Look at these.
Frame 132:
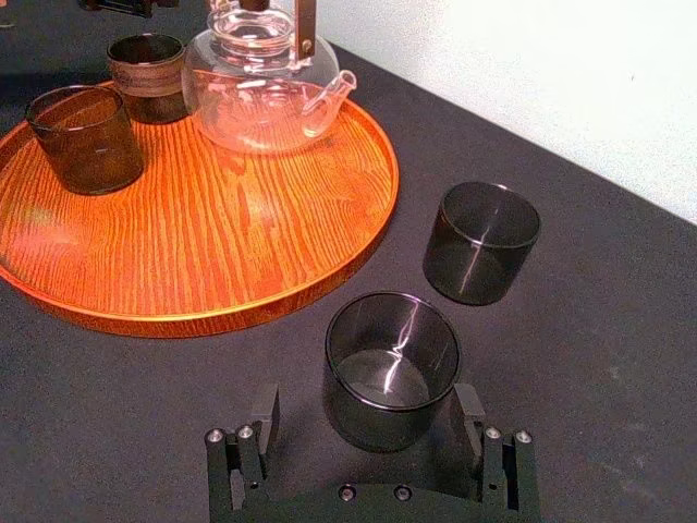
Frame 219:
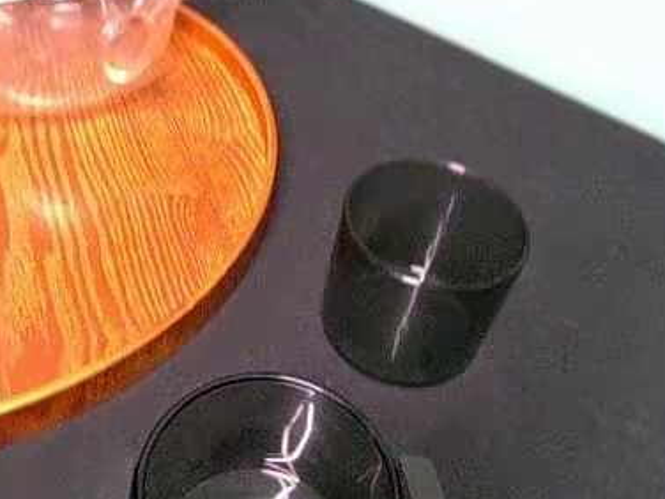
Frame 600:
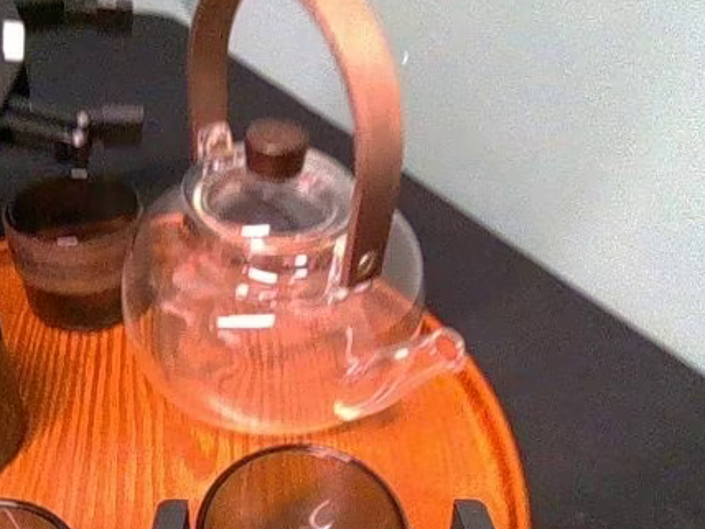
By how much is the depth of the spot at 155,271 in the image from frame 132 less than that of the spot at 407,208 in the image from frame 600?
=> 18 cm
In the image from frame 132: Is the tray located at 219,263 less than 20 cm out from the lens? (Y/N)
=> N
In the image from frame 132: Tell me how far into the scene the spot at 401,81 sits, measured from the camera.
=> 51 cm
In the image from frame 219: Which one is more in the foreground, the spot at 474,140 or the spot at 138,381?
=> The spot at 138,381
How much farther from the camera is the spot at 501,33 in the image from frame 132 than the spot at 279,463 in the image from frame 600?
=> 23 cm
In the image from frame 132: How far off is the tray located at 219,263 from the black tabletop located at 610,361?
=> 27 cm
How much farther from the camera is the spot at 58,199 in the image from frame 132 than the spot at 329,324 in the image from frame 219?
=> 6 cm
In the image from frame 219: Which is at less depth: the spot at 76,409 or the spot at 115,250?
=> The spot at 76,409
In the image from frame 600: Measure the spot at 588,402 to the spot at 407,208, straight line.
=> 19 cm
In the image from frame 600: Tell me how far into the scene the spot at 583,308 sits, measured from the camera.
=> 40 cm
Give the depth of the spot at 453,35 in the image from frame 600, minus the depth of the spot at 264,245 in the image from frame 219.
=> 15 cm
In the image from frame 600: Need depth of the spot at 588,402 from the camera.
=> 34 cm
